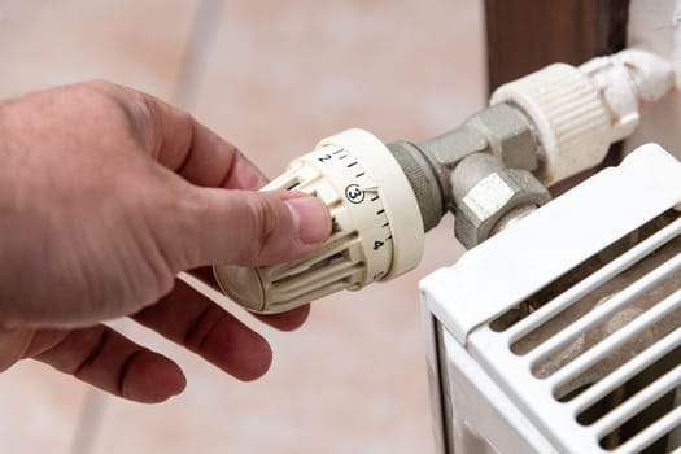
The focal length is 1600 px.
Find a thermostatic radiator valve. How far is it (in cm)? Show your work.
Location: (452, 178)
Edges: (222, 287), (669, 65)
Size in the image = √((669 - 222)² + (287 - 65)²) = 499 px
Physical size ≈ 15.8 cm
Distance = focal length × physical size / size in the image = 1600 × 15.8 / 499 = 50.7 cm
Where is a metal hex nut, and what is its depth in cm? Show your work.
Location: (494, 203)
Edges: (455, 230), (533, 177)
Size in the image = √((533 - 455)² + (230 - 177)²) = 94 px
Physical size ≈ 2.9 cm
Distance = focal length × physical size / size in the image = 1600 × 2.9 / 94 = 49.4 cm
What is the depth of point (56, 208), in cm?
44.0
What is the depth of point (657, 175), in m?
0.475
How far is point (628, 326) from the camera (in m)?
0.448
